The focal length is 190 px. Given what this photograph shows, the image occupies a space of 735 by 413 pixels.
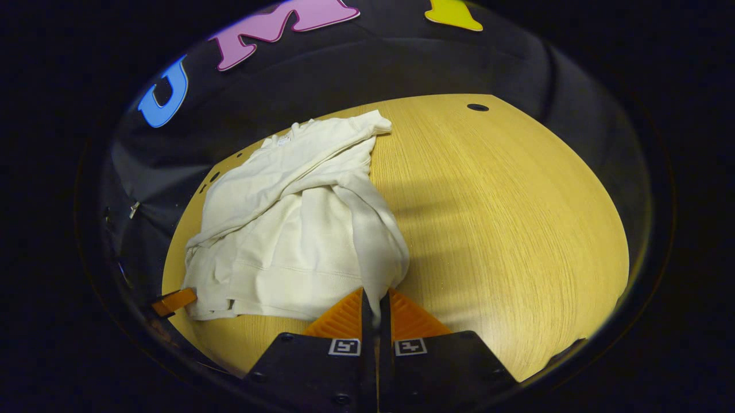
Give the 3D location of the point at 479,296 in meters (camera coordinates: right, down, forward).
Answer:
(0.102, 0.089, 0.130)

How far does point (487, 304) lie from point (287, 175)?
35.0cm

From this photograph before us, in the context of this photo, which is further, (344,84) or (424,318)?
(344,84)

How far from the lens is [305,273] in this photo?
17.2 centimetres

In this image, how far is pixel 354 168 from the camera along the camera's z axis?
25.6 centimetres

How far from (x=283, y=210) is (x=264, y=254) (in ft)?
0.28

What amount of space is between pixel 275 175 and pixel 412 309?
0.34 meters

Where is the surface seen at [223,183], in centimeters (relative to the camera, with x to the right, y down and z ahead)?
(-34.2, -7.5, 33.1)

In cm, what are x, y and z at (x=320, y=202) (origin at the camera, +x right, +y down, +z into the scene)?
(-6.4, -1.3, 23.9)

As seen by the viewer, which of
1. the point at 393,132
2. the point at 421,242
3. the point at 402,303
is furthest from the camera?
the point at 393,132

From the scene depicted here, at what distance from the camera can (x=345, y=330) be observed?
0.253 feet

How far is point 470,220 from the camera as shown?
0.18 m

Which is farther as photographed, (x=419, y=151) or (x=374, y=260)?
(x=419, y=151)

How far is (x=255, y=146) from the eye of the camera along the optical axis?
0.50m

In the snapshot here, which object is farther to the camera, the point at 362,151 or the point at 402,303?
the point at 362,151

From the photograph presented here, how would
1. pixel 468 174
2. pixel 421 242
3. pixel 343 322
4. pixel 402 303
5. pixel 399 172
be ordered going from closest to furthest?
1. pixel 343 322
2. pixel 402 303
3. pixel 421 242
4. pixel 468 174
5. pixel 399 172

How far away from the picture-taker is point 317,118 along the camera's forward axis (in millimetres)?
471

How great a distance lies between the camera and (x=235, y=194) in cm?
31.4

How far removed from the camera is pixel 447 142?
272mm

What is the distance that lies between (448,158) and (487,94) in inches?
17.48

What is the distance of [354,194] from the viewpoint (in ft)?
0.70

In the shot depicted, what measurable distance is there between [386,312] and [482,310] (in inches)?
3.92

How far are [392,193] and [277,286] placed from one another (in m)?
0.19
